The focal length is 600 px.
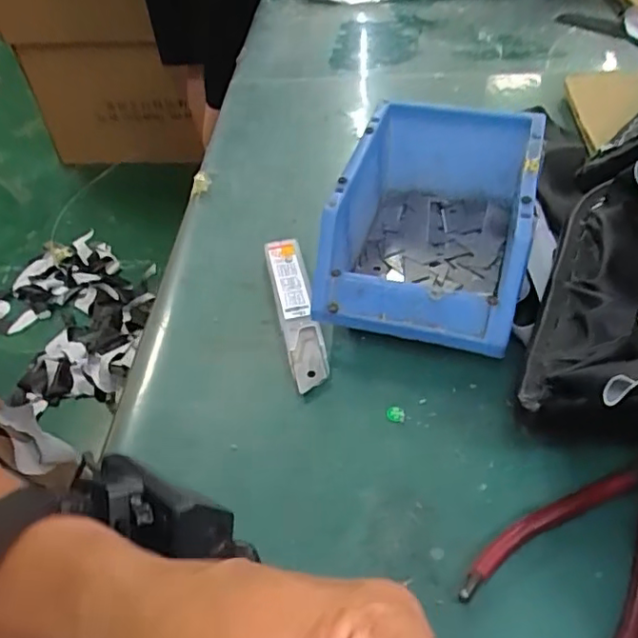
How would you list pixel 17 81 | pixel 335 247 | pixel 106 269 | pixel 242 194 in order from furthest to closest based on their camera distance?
pixel 17 81 → pixel 106 269 → pixel 242 194 → pixel 335 247

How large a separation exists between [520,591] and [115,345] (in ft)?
3.699

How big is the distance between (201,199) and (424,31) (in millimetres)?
385

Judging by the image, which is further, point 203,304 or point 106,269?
point 106,269

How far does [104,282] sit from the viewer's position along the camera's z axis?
1.419 meters

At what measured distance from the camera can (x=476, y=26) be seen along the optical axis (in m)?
0.736

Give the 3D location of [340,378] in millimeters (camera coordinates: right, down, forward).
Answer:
(13, 36, 366)

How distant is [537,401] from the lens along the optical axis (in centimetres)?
28.3

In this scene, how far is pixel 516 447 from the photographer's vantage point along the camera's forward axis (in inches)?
12.62

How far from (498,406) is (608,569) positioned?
0.322ft

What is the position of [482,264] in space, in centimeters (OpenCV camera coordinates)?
(11.4, -3.8, 41.9)

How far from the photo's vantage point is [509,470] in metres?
0.313

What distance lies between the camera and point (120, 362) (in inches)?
47.06

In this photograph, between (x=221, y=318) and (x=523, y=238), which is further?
(x=221, y=318)

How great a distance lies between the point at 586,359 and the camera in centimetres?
29.2

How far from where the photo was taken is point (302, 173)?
0.486 m

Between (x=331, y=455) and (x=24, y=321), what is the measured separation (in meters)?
1.274

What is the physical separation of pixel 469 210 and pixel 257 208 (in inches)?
6.58

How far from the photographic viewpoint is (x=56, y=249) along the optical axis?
153.0 cm

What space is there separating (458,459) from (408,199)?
0.224m

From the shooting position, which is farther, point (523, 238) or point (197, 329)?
point (197, 329)

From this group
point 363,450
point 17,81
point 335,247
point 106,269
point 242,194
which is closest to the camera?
point 363,450

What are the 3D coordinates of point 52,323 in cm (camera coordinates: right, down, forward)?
(-61.4, 1.0, 138.1)
